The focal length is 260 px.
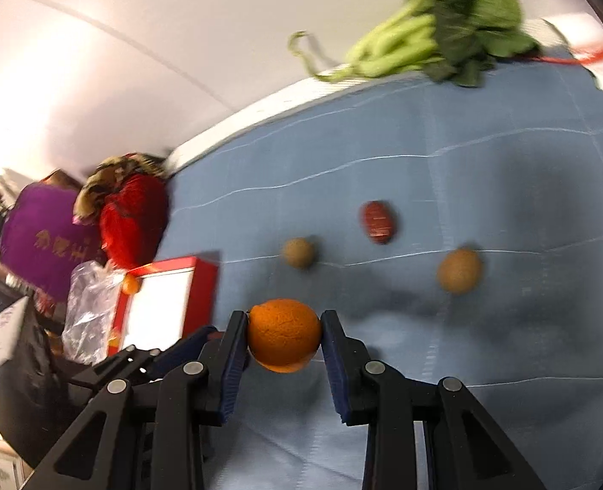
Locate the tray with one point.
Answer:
(160, 307)

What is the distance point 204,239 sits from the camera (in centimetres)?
28.4

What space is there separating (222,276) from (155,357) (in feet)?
0.364

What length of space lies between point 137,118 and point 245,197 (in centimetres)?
31.1

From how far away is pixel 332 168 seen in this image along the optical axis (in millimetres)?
201

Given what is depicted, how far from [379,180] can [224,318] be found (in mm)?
176

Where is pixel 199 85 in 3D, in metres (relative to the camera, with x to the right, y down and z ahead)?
(-0.135, -0.221, 0.291)

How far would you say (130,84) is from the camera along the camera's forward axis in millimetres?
275

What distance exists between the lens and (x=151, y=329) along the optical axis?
303mm

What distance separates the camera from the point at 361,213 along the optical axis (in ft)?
0.571

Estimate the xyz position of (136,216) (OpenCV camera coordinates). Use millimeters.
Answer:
(-247, -44, 335)

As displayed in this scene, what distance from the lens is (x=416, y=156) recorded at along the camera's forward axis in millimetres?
158

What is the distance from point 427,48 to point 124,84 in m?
0.399

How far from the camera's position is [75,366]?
0.374 m

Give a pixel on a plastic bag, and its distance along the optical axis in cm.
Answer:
(88, 307), 38.6 cm

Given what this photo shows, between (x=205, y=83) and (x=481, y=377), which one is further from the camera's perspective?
(x=205, y=83)

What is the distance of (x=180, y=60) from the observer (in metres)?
0.244

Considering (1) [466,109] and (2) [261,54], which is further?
(2) [261,54]

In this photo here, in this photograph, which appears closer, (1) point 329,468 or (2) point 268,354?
(2) point 268,354
